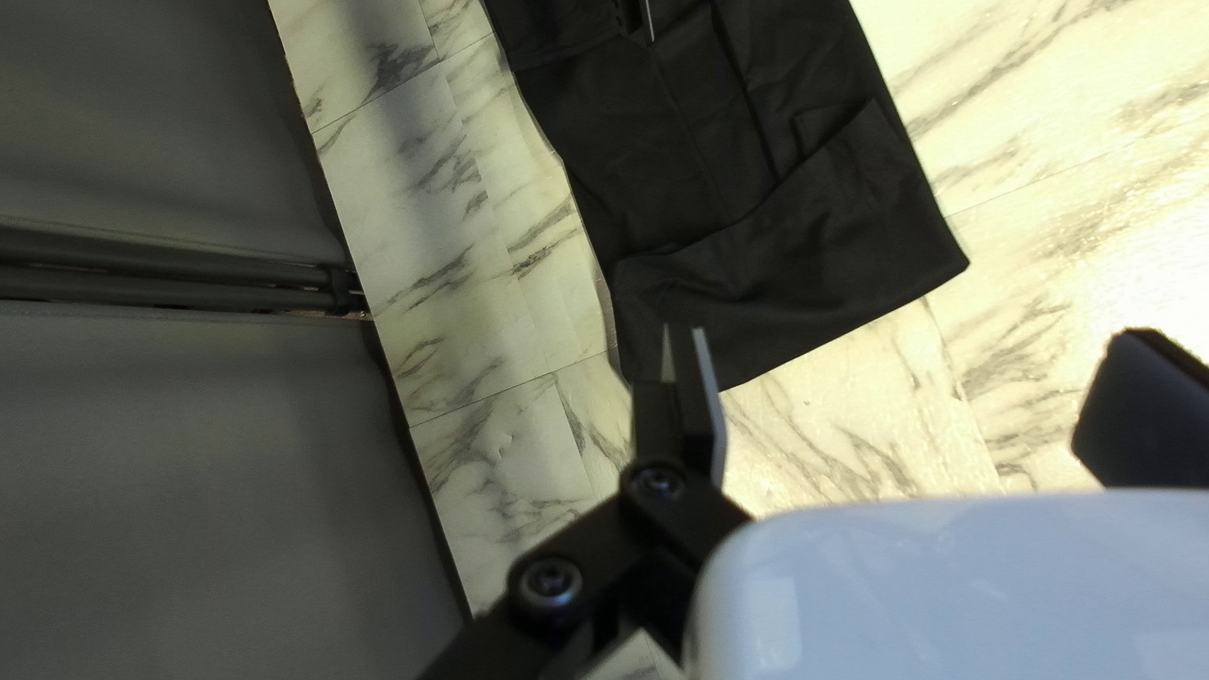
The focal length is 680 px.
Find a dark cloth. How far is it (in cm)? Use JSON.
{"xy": [770, 235], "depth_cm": 52.4}
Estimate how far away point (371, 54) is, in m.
0.655
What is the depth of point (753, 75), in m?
0.543
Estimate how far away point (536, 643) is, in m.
0.088
